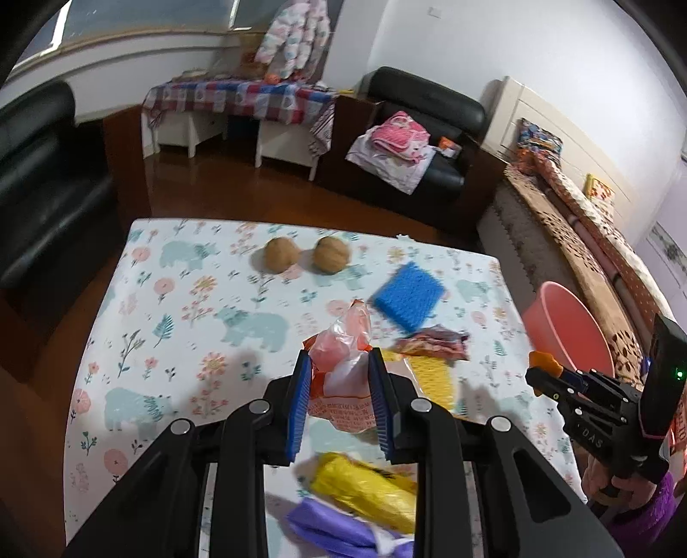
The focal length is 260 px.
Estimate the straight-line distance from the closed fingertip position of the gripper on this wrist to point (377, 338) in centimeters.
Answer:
12.0

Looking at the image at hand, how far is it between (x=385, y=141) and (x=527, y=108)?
4.005 feet

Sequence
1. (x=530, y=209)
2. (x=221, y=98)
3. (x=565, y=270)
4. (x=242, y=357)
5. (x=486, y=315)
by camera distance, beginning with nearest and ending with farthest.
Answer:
(x=242, y=357) → (x=486, y=315) → (x=565, y=270) → (x=530, y=209) → (x=221, y=98)

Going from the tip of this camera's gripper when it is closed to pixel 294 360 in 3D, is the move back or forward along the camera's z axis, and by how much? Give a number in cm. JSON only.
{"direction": "forward", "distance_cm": 7.9}

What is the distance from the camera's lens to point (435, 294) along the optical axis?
29.6 centimetres

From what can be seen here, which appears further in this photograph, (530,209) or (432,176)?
(432,176)

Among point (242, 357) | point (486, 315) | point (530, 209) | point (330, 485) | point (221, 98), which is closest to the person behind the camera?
point (330, 485)

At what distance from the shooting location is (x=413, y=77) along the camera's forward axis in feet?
4.214

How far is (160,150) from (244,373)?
210.2 centimetres

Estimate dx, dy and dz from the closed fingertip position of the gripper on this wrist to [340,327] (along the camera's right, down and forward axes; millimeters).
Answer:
(0, -17, 2)

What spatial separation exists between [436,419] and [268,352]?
167 mm

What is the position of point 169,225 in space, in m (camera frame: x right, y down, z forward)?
(-0.202, -0.077, 0.258)

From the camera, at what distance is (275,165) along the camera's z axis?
4.969 ft

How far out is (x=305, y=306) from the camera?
0.248m

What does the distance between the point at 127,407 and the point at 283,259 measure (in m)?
0.197

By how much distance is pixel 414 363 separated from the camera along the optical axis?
0.218 metres

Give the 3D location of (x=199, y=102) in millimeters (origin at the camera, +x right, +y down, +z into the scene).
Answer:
(-847, -1121, 1104)

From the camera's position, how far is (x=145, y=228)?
0.809 ft

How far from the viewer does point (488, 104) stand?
134.3 centimetres

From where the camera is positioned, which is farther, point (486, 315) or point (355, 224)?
point (355, 224)

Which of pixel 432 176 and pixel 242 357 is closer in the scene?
pixel 242 357

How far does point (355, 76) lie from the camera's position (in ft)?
4.523

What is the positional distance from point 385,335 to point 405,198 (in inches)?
48.22

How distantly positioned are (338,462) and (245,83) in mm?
1648

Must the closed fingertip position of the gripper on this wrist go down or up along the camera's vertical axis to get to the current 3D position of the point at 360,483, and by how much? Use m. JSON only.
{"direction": "down", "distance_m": 0.087}

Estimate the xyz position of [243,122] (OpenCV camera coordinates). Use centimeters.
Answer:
(-73.3, -126.9, 159.4)

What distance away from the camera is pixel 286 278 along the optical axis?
0.264 meters
